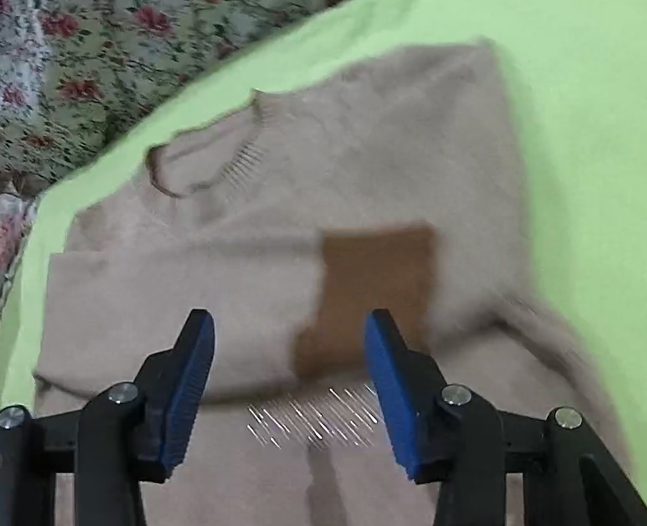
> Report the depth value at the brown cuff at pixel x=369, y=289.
That's 20.0 cm.
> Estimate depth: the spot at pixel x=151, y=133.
The depth is 42.4 cm.
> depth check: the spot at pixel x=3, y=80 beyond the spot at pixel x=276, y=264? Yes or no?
Yes
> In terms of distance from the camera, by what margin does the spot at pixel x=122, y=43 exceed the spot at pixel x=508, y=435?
My estimate is 28.8 cm.
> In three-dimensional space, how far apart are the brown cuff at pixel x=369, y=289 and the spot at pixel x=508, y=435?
About 12.9 cm.
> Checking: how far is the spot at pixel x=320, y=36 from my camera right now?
33.7 cm or so.
